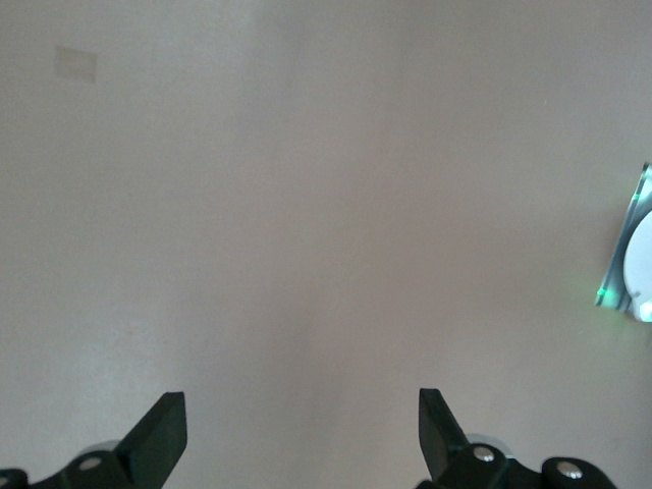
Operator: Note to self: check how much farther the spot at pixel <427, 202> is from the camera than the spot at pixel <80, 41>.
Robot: That's about 11.4 cm.
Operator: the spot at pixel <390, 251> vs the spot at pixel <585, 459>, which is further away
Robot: The spot at pixel <585, 459> lies farther out.
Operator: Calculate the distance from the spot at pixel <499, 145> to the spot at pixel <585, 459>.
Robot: I'd say 48.5 cm.
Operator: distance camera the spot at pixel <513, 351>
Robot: Maybe 50.0 cm.
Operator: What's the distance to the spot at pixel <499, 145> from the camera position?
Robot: The depth is 44.0 cm.
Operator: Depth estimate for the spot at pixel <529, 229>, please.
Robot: 47.3 cm.
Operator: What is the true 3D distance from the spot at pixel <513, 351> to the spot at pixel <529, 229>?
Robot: Estimated: 15.7 cm.
